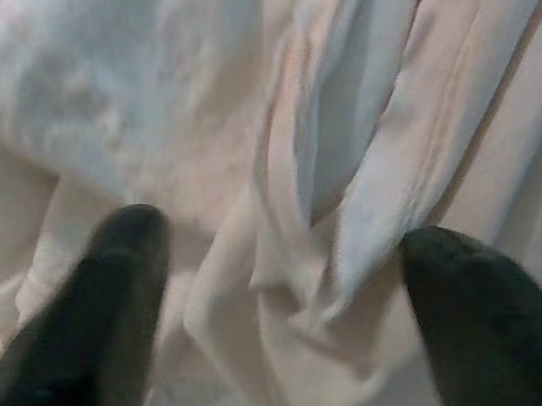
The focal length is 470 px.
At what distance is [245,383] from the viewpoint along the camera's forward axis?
0.450ft

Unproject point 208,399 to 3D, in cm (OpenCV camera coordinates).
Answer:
(-12.8, 40.0, 93.7)

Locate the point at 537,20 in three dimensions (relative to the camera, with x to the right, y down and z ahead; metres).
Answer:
(0.052, -0.036, 0.093)

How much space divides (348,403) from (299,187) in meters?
0.067

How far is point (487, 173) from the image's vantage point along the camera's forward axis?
10.1 cm

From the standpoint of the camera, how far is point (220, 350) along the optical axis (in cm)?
12.7

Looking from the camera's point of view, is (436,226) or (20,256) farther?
(20,256)

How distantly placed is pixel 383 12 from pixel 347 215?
43mm

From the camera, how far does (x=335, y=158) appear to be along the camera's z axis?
103mm

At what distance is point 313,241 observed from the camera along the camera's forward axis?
10.3cm

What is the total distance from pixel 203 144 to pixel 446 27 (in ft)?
0.192

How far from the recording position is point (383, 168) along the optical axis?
0.099m

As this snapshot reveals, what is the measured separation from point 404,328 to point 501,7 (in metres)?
0.069

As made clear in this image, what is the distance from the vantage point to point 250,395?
0.458ft

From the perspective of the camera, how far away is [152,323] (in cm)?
8.2

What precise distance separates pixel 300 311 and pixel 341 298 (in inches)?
0.57

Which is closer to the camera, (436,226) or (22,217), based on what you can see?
(436,226)

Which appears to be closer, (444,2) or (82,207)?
(444,2)

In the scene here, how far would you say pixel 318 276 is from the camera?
103 millimetres

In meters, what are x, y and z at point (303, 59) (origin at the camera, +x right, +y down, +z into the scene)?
(0.007, -0.031, 0.101)

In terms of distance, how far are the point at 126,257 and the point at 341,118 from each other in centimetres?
5.4
